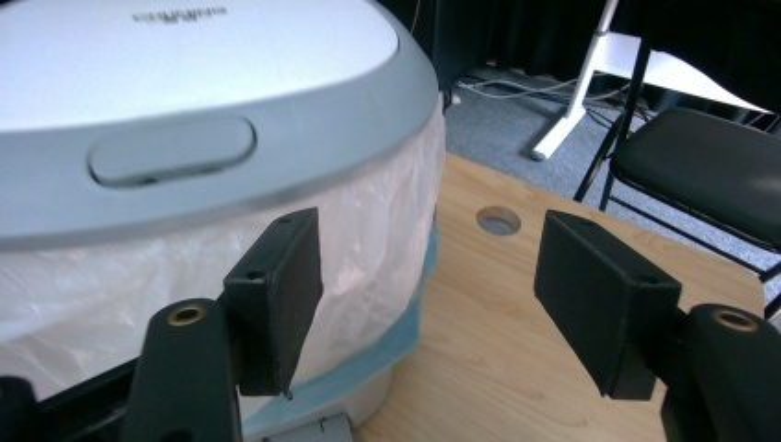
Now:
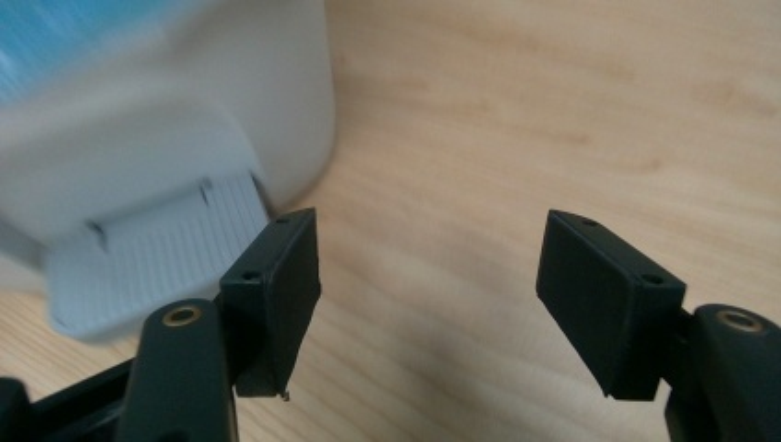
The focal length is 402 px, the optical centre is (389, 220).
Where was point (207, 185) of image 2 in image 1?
[322, 419]
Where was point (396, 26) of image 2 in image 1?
[432, 286]
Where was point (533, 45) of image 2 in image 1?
[518, 313]
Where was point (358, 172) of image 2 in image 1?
[401, 403]
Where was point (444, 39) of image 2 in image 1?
[462, 301]
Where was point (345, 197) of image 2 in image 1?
[392, 421]
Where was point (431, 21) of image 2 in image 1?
[455, 284]
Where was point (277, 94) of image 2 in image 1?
[369, 385]
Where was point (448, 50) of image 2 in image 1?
[463, 311]
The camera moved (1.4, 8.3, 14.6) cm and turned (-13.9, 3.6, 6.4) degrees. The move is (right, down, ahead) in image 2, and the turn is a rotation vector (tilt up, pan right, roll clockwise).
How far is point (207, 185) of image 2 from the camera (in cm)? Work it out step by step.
Match in image 1: (322, 419)
Lens distortion: small
Without the rotation = (322, 419) rotated by (13.9, -3.6, -6.4) degrees = (318, 317)
Shift in y = 317 - 185 = 132 px
Pixels from centre = 317 - 220 = 97 px
Depth = (focal length · move down - pixels from centre · move ahead) / shift = (402 · 8.3 - 97 · 14.6) / 132 = (3336.6 - 1416.2) / 132 = 1920.4 / 132 = 14.5 cm
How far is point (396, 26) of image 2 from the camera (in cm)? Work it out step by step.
Match in image 1: (432, 286)
Lens distortion: small
Without the rotation = (432, 286) rotated by (13.9, -3.6, -6.4) degrees = (408, 184)
Shift in y = 184 - 26 = 158 px
Pixels from centre = 184 - 220 = -36 px
Depth = (focal length · move down - pixels from centre · move ahead) / shift = (402 · 8.3 - (-36) · 14.6) / 158 = (3336.6 - (-525.6)) / 158 = 3862.2 / 158 = 24.4 cm
